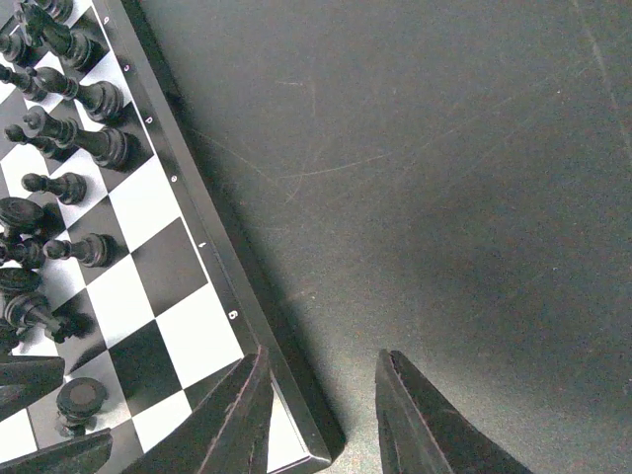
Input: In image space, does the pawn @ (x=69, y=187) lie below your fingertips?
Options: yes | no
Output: no
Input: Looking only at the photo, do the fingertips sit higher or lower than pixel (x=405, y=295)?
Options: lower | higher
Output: lower
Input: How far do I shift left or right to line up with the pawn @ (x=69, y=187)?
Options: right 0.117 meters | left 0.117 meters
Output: left 0.117 meters
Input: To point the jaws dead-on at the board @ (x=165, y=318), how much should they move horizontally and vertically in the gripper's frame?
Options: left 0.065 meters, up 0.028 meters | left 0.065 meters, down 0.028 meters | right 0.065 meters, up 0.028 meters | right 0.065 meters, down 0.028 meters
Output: left 0.065 meters, down 0.028 meters
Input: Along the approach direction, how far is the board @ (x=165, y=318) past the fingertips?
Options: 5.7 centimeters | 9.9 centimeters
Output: 5.7 centimeters
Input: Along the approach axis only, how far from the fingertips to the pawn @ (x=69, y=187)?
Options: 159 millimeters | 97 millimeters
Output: 97 millimeters
